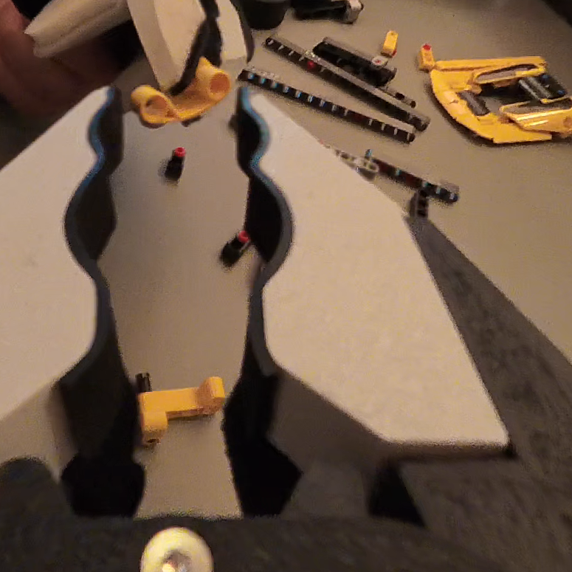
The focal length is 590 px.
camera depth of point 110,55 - 21 cm.
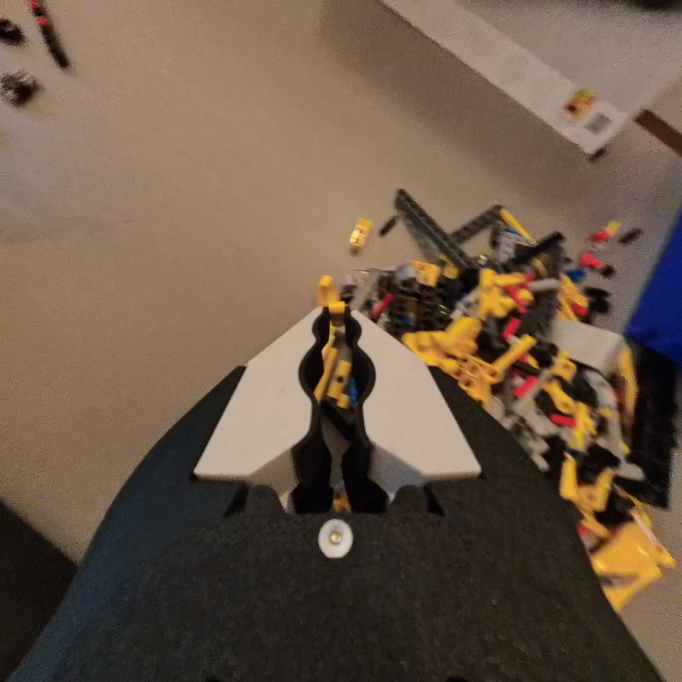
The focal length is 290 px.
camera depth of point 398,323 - 17 cm.
